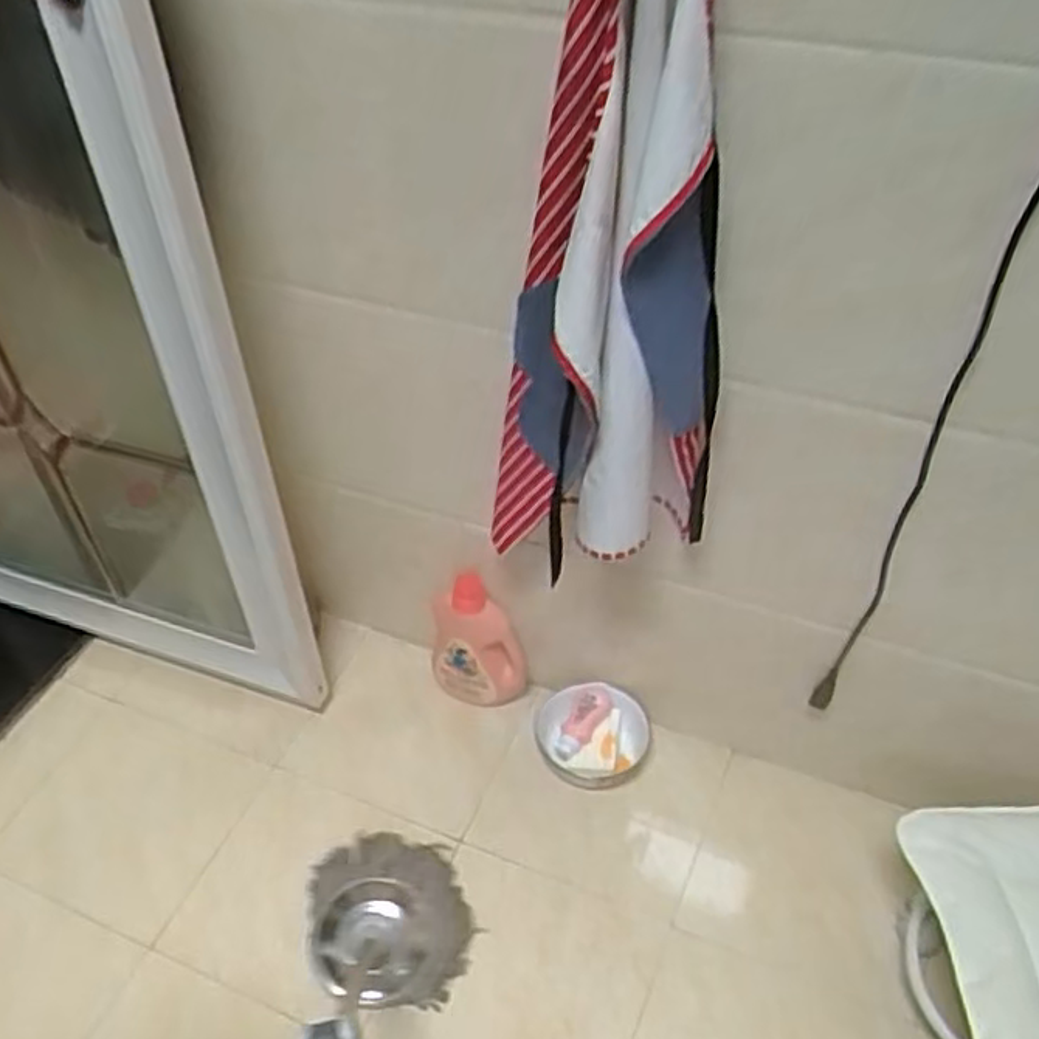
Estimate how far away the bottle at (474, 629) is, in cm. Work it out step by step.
Opposite edges: (454, 576), (512, 702)
True size ≈ 20.9 cm
Size in the image = sqrt((512 - 454)^2 + (702 - 576)^2) = 139 px
Focal length ≈ 960 px
Depth = focal length * true size / size in the image = 960 * 20.9 / 139 = 144.3 cm
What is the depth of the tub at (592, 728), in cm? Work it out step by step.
Opposite edges: (534, 734), (651, 734)
True size ≈ 17.3 cm
Size in the image = 651 - 534 = 117 px
Depth = focal length * true size / size in the image = 960 * 17.3 / 117 = 141.9 cm
